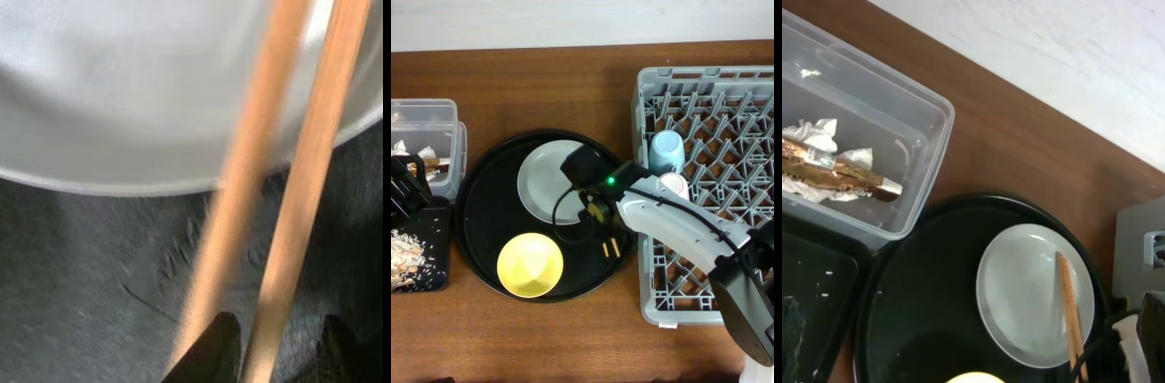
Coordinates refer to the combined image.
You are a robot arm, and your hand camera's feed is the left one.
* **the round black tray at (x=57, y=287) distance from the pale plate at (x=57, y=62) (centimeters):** 6.6
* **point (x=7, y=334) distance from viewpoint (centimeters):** 14.6
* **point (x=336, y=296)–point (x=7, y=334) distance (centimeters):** 10.3
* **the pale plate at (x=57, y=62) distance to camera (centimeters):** 12.2
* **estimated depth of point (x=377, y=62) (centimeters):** 10.0
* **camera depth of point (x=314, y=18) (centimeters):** 10.8
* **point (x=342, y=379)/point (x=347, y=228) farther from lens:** point (x=347, y=228)
